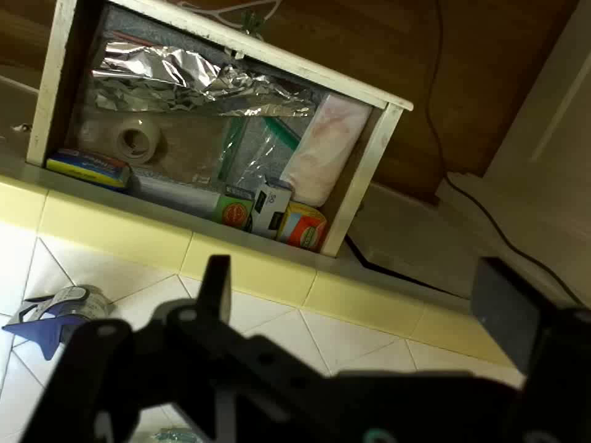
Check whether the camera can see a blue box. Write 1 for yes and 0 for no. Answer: 1
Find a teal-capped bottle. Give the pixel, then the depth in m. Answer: I don't see any teal-capped bottle in this image.
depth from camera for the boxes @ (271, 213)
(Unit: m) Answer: Roughly 0.660 m from the viewpoint.
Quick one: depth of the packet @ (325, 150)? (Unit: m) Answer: Roughly 0.663 m.
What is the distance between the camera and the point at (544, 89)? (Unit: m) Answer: Roughly 1.313 m from the viewpoint.
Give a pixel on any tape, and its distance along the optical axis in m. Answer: (152, 135), 0.603 m
